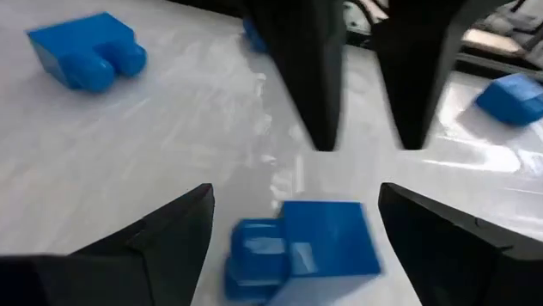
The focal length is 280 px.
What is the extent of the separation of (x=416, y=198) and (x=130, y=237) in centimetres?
8.4

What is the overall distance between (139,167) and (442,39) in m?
0.183

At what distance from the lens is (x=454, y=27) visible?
0.116 metres

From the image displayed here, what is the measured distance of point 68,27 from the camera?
213 millimetres

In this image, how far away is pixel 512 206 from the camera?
238 millimetres

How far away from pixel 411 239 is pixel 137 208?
0.147 meters

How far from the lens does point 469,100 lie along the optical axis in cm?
34.6

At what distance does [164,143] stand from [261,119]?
0.271ft

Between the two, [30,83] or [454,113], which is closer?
[30,83]

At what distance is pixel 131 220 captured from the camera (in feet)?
0.529

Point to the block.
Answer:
[295,223]

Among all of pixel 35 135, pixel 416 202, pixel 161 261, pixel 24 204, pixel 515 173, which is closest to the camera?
pixel 161 261

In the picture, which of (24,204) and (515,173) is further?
(515,173)

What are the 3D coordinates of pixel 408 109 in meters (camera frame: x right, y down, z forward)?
(0.061, -0.019, 0.124)

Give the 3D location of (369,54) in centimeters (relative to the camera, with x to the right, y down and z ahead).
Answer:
(12.8, -12.9, 36.7)

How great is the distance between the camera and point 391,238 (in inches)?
3.92

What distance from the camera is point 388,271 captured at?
0.576 feet

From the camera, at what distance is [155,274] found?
63mm
